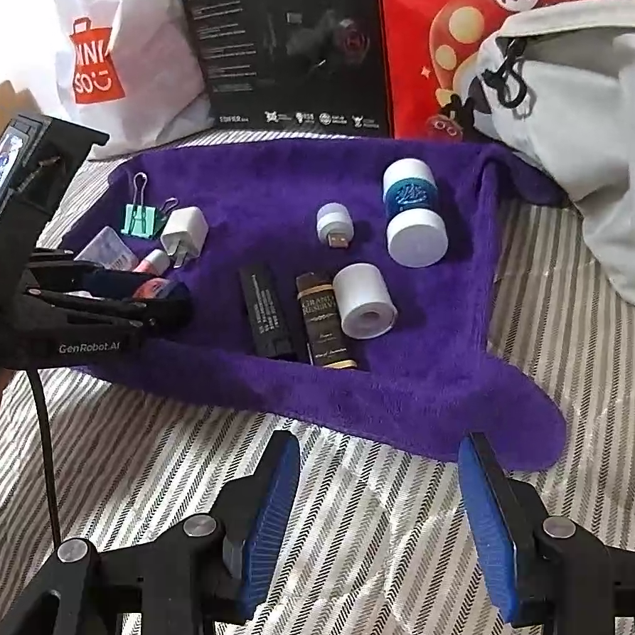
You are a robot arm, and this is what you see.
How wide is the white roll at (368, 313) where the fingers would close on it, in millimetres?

28 mm

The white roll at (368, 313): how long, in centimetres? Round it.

4 cm

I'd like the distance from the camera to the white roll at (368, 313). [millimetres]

234 mm

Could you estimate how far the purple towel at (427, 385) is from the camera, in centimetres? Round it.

18 cm

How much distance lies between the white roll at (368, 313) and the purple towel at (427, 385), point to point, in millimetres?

66 mm

